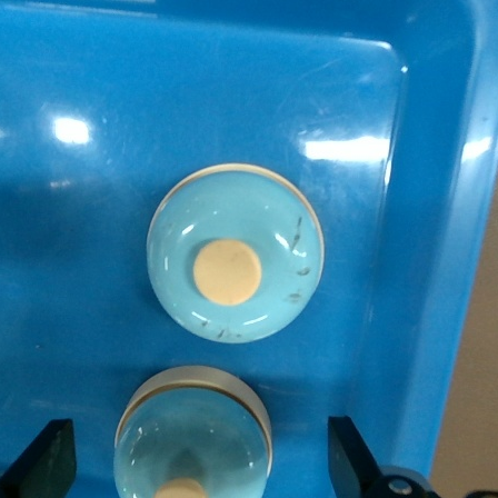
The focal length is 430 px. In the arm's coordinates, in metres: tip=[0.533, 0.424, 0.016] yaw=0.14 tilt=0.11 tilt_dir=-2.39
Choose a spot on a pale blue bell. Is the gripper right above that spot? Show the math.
Pale blue bell: pixel (195, 450)
Where the gripper would land: (201, 425)
Offset right in the image ≈ 0.000 m
Offset up in the image ≈ -0.001 m
Image right, in the arm's axes = (cos(yaw), sin(yaw)) = (cos(0.14), sin(0.14)) = (0.990, 0.140)
Image up, in the arm's axes = (-sin(yaw), cos(yaw)) = (-0.140, 0.990)
Move = offset right × image right + offset up × image up = 0.000 × (0.990, 0.140) + (-0.001) × (-0.140, 0.990) = (0.000, -0.001) m
New position = tip + move = (0.533, 0.424) + (0.000, -0.001) = (0.533, 0.423) m
Distance to move = √(0.000² + (-0.001)²) = 0.001 m
Lined up (within 0.02 m)? 0.001 < 0.02, so yes
